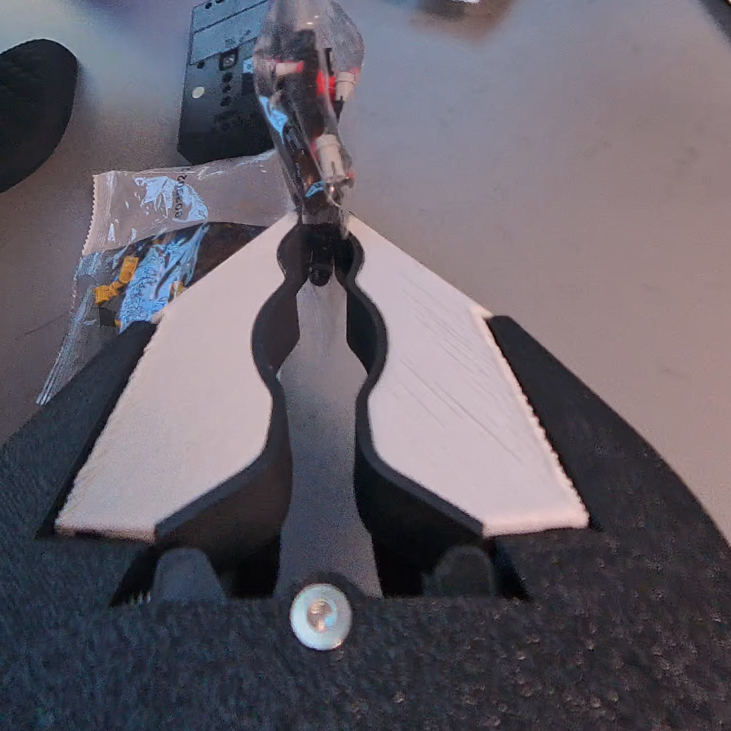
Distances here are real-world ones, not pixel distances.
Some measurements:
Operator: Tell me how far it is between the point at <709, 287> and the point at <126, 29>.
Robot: 15.1 inches
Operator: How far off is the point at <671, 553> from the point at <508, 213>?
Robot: 6.2 inches
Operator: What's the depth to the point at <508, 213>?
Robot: 8.0 inches
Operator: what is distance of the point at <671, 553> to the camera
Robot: 2.7 inches
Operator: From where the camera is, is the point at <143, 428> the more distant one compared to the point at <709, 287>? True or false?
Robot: False
